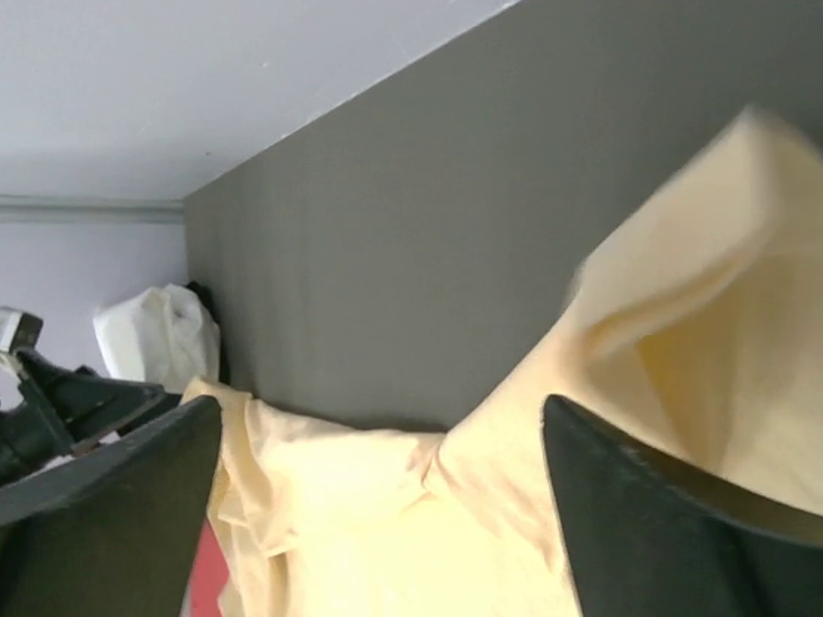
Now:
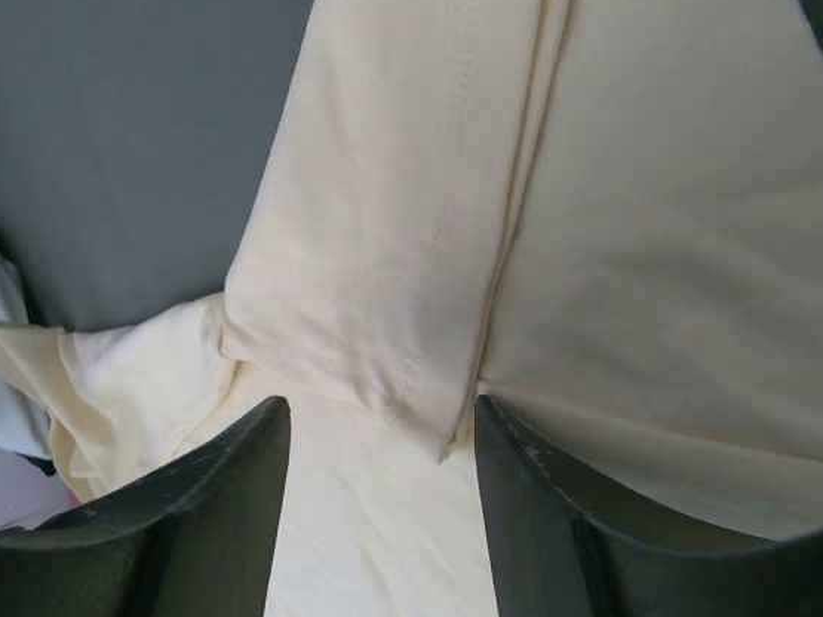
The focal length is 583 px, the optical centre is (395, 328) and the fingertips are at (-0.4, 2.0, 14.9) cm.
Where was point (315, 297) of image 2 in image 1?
[526, 472]
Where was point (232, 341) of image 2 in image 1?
[436, 478]
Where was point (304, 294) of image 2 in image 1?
[516, 466]
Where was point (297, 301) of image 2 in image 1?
[507, 469]
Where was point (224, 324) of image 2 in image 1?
[433, 462]
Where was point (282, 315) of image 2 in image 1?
[490, 474]
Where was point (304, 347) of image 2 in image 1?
[503, 505]
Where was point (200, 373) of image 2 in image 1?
[395, 489]
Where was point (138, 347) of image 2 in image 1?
[338, 448]
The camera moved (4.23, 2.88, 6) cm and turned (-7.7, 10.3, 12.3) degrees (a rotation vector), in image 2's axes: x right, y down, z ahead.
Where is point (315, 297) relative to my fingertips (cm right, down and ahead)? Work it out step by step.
Match in image 1: (526, 472)
Lens distortion: small
Without the rotation = (526, 472) rotated by (7.7, -10.3, -12.3) degrees = (436, 370)
Parallax in x = 436 − 315 = 121 px
Pixels from centre = 436 − 395 = 41 px
Depth = (focal length × move right − pixels from centre × move ahead) ÷ parallax = (583 × 4.23 − 41 × 6) ÷ 121 = (2466.09 − 246) ÷ 121 = 2220.09 ÷ 121 = 18.3 cm
Right of the camera = (x − centre x) × depth ÷ focal length = (315 − 395) × 18.3 ÷ 583 = -2.5 cm
Down from the camera = (y − centre y) × depth ÷ focal length = (297 − 328) × 18.3 ÷ 583 = -1.0 cm
From the fingertips = (right, down, depth) − fingertips = (-2.5, -1.0, 18.3) − (-0.4, 2.0, 14.9) = (-2.1, -3.0, 3.4) cm
Between the fingers? no
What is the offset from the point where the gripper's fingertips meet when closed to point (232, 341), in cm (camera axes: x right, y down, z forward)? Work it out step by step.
Match in image 1: (436, 478)
Lens distortion: small
Without the rotation = (436, 478) rotated by (7.7, -10.3, -12.3) degrees = (354, 396)
Parallax in x = 354 − 232 = 122 px
Pixels from centre = 354 − 395 = -41 px
Depth = (focal length × move right − pixels from centre × move ahead) ÷ parallax = (583 × 4.23 − (-41) × 6) ÷ 122 = (2466.09 − (-246)) ÷ 122 = 2712.09 ÷ 122 = 22.2 cm
Right of the camera = (x − centre x) × depth ÷ focal length = (232 − 395) × 22.2 ÷ 583 = -6.2 cm
Down from the camera = (y − centre y) × depth ÷ focal length = (341 − 328) × 22.2 ÷ 583 = 0.5 cm
From the fingertips = (right, down, depth) − fingertips = (-6.2, 0.5, 22.2) − (-0.4, 2.0, 14.9) = (-5.8, -1.5, 7.3) cm
Between the fingers? no
